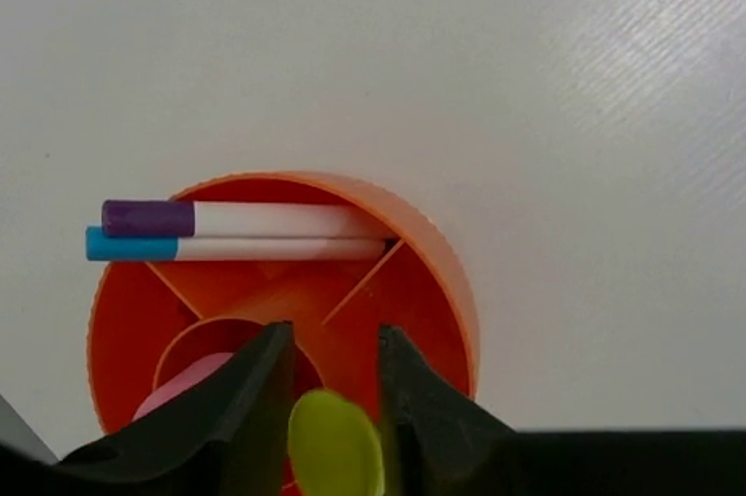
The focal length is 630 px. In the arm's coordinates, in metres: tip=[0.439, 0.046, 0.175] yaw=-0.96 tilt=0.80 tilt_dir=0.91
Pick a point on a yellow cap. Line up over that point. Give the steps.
Yellow cap: pixel (332, 437)
Going straight down, the gripper lands at: (439, 263)
Error right in the image ≈ -0.001 m
Error up in the image ≈ -0.026 m
Image right, in the arm's axes = (cos(yaw), sin(yaw)) = (cos(-0.96), sin(-0.96)) = (0.574, -0.819)
Image up, in the arm's axes = (-sin(yaw), cos(yaw)) = (0.819, 0.574)
Move = error right × image right + error up × image up = -0.001 × (0.574, -0.819) + (-0.026) × (0.819, 0.574) = (-0.022, -0.014) m
New position = tip + move = (0.439, 0.046) + (-0.022, -0.014) = (0.417, 0.032) m
Length of the move = √((-0.022)² + (-0.014)²) = 0.026 m
Lined up before the move (within 0.02 m)? 0.026 ≥ 0.02, so no
